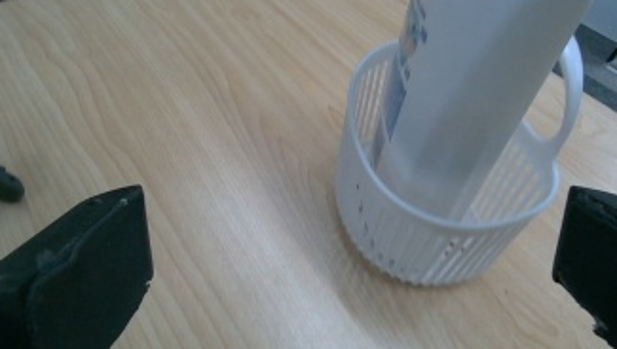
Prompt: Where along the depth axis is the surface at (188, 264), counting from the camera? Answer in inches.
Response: Approximately 10.4 in.

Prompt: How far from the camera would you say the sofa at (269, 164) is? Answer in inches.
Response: Not in this picture.

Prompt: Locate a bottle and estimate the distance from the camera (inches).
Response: (483, 61), 5.6 in

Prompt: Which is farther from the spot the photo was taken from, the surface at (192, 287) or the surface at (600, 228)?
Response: The surface at (192, 287).

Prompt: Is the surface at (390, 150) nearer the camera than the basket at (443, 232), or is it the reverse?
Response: The basket at (443, 232).

